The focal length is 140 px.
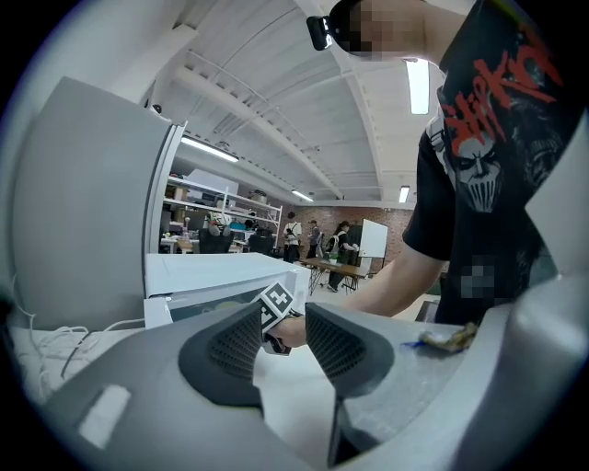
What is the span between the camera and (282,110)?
1698 millimetres

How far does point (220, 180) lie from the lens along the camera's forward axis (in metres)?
4.258

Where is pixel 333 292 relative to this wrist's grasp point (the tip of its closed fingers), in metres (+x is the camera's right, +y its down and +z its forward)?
(0.803, 1.202, 2.705)

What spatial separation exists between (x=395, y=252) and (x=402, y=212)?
1359mm

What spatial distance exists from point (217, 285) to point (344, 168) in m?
3.687

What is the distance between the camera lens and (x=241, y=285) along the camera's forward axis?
0.289 meters

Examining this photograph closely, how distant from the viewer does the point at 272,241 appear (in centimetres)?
290.4

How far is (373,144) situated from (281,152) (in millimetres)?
1962

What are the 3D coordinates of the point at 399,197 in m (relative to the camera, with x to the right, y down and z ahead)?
(2.737, -0.961, 3.121)

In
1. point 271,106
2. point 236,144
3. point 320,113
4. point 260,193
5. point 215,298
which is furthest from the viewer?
point 260,193

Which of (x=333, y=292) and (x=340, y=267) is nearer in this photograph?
(x=340, y=267)

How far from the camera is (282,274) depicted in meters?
0.413

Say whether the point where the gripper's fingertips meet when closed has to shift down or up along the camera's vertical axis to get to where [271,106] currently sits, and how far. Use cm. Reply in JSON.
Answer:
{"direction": "up", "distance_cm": 169.8}

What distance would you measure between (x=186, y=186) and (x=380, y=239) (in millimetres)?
4251

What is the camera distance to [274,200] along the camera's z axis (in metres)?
5.255

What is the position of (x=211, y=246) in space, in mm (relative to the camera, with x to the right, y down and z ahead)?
(-1152, 169, 1731)

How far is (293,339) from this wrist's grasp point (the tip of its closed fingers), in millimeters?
199

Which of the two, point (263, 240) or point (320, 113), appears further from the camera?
point (263, 240)

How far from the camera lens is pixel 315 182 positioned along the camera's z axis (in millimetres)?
4467

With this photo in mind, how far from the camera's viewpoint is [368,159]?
8.376 ft

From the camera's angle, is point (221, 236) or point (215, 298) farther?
point (221, 236)

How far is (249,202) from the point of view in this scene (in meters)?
3.750

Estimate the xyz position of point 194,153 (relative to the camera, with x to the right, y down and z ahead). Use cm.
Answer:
(-243.5, -194.6, 265.3)

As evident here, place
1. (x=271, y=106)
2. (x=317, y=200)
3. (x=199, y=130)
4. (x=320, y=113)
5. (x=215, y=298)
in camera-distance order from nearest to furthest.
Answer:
(x=215, y=298)
(x=271, y=106)
(x=320, y=113)
(x=199, y=130)
(x=317, y=200)

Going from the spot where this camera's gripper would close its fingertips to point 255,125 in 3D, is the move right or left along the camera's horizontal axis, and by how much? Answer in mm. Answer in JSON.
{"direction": "left", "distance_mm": 646}

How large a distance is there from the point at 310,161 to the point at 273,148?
911 mm

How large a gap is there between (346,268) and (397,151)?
2.327 m
